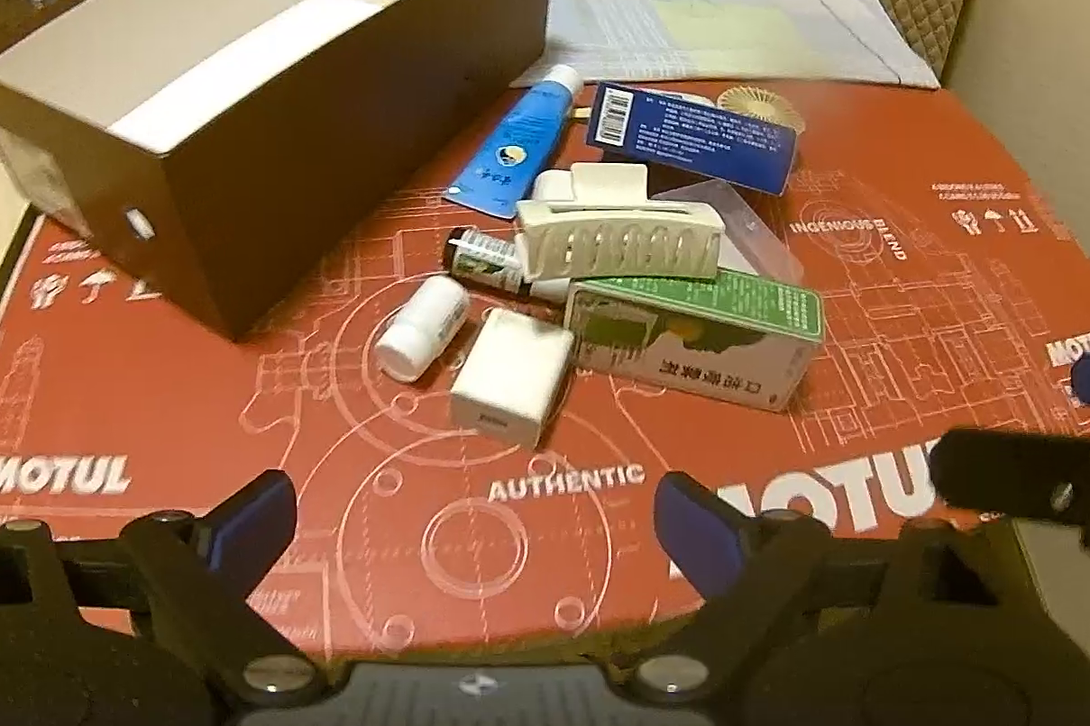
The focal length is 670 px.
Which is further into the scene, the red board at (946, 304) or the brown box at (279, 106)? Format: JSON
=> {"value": "red board"}
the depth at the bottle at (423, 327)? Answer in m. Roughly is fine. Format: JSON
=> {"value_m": 0.30}
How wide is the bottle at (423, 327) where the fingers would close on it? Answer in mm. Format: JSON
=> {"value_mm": 29}
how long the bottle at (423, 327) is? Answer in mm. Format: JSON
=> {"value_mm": 56}
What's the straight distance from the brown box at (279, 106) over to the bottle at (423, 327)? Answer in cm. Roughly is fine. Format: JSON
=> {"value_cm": 12}
